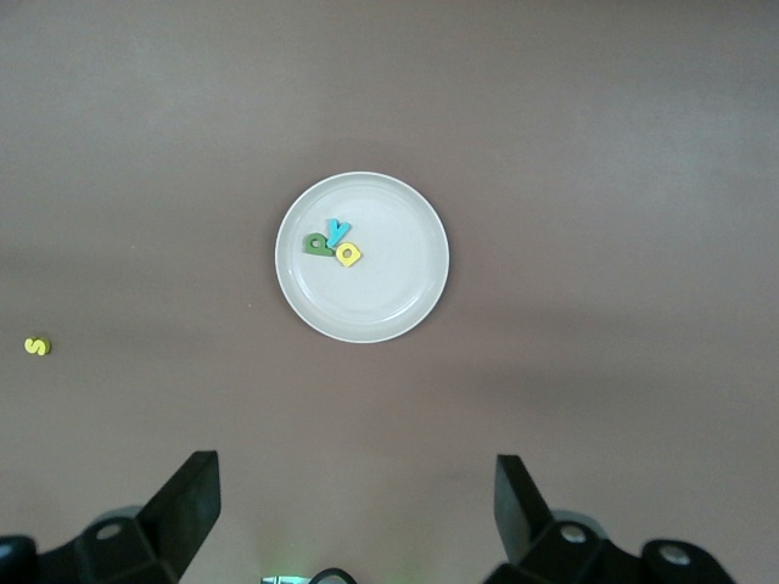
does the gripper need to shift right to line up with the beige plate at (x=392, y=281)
yes
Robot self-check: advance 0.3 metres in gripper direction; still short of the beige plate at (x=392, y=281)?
yes
